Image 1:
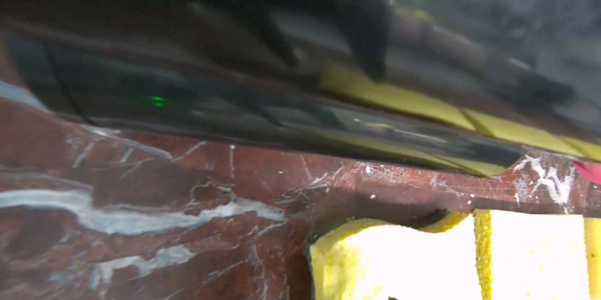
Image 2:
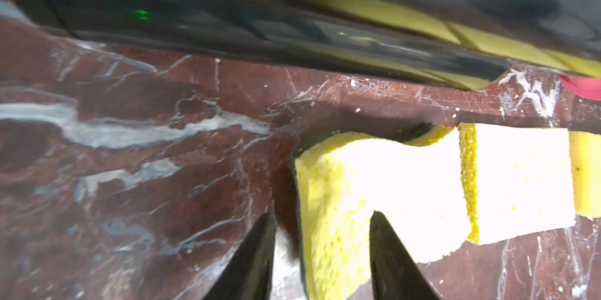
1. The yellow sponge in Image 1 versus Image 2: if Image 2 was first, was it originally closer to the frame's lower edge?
No
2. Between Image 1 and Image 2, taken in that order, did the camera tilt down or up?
Down
